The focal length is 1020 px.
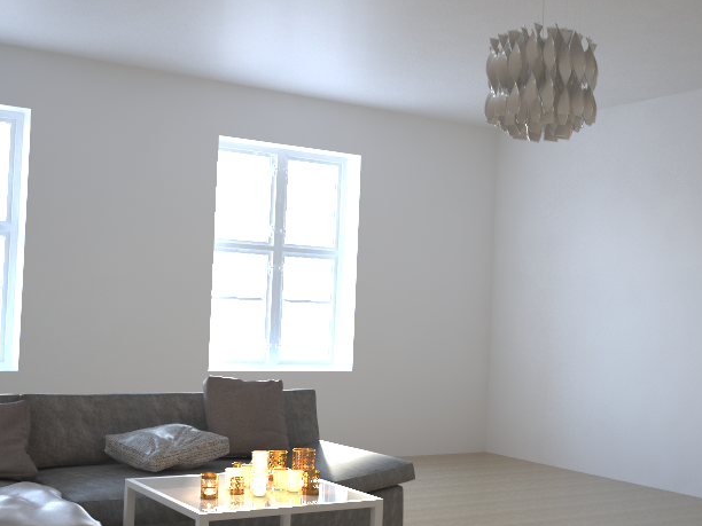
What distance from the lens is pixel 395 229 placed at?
8.25m

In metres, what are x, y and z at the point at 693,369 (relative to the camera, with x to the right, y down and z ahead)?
(2.33, 0.73, 6.78)

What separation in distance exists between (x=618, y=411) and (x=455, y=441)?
64.4 inches

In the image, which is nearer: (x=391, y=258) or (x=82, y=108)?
(x=82, y=108)

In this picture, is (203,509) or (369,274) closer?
(203,509)

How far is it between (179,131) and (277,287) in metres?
1.42

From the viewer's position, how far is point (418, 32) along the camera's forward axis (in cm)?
591

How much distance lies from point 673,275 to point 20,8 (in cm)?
452

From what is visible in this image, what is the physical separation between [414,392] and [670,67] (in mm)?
3374

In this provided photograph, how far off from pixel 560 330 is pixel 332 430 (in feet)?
6.43

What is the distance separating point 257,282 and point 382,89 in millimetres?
1757

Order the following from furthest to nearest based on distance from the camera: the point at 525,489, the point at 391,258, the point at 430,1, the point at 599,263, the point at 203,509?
1. the point at 391,258
2. the point at 599,263
3. the point at 525,489
4. the point at 430,1
5. the point at 203,509

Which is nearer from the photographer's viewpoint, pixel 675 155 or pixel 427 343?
pixel 675 155

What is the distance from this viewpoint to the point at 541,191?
325 inches

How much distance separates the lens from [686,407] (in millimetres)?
6813

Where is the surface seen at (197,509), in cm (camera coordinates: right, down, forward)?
(-49, 78, 326)

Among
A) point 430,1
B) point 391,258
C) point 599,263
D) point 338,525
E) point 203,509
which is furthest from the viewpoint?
point 391,258

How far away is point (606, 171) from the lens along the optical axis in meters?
7.63

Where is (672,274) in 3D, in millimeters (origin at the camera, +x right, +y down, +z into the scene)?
(2255, 80, 6997)

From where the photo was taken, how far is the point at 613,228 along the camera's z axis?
24.7 feet

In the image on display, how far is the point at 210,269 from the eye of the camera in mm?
7432

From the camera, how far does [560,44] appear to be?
3.13 meters

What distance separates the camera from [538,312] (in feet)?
26.9
